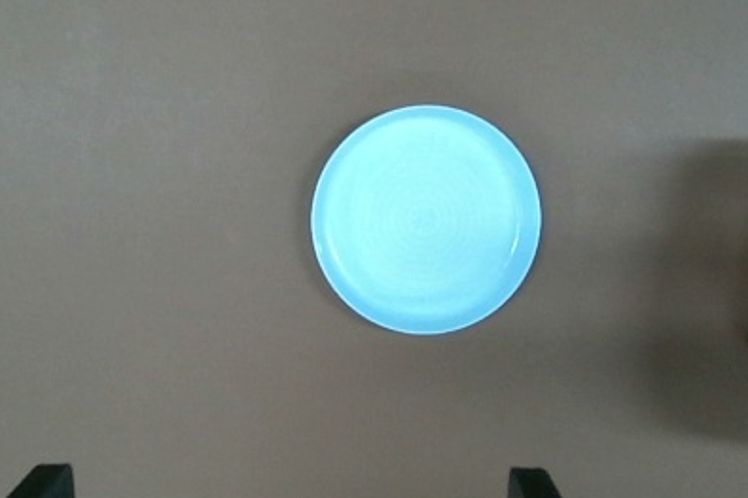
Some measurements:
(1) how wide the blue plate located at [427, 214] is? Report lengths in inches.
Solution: My estimate is 7.4 in.
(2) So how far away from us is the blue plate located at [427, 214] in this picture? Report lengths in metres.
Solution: Close to 0.609 m.
